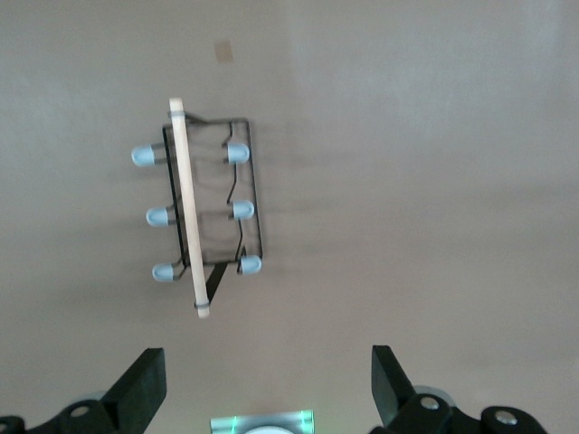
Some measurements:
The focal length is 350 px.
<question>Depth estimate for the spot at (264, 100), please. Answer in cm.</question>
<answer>It's roughly 53.7 cm from the lens.</answer>
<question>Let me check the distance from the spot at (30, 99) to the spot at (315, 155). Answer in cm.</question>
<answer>Straight line: 43.7 cm.</answer>
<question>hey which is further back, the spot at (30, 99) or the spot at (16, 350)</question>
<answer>The spot at (16, 350) is the farther one.</answer>
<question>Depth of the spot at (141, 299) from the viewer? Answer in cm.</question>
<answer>59.6 cm or so.</answer>
